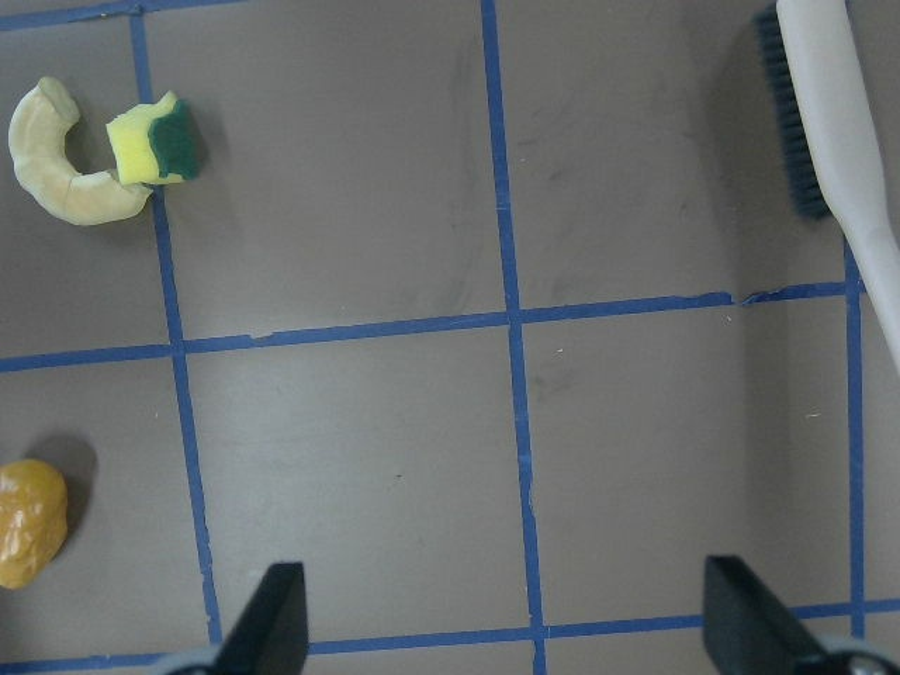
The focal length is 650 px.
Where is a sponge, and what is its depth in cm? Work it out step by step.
Pixel: (155, 137)
Opposite edges: (145, 104), (163, 184)
Apparent size = sqrt((163 - 145)**2 + (184 - 104)**2) = 82 px
Actual size ~ 5.5 cm
Distance from the camera = focal length * actual size / apparent size = 650 * 5.5 / 82 = 43.6 cm
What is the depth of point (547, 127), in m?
0.45
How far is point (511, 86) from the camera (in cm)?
44.6
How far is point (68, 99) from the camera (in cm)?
44.9
